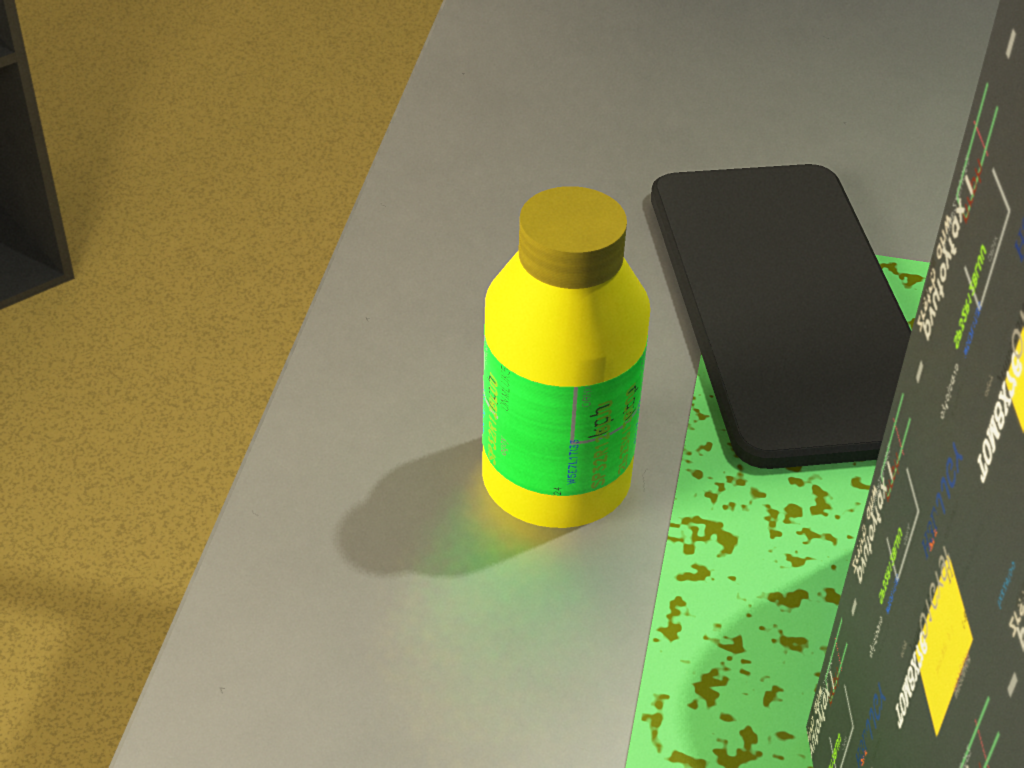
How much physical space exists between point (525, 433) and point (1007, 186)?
21.4 centimetres

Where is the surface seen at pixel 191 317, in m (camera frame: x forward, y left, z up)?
(1.906, 0.384, 0.080)

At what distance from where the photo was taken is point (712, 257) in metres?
0.58

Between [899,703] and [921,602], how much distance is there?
1.16 inches

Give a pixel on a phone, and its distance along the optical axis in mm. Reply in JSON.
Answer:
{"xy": [785, 310], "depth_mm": 562}

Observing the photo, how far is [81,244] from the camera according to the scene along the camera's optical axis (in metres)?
2.00

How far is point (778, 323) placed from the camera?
1.827 feet

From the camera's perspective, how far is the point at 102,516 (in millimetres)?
1676

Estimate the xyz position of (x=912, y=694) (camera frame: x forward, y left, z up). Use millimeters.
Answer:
(340, -86, -66)

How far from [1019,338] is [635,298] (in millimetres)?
189

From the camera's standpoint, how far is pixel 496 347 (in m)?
0.46

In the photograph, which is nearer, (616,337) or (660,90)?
(616,337)

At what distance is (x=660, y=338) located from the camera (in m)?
0.56

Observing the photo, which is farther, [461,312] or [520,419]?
[461,312]

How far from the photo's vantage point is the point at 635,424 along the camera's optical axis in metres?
0.49

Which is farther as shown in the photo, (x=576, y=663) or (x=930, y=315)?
(x=576, y=663)

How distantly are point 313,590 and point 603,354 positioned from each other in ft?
0.38

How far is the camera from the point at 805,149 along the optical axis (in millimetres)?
649
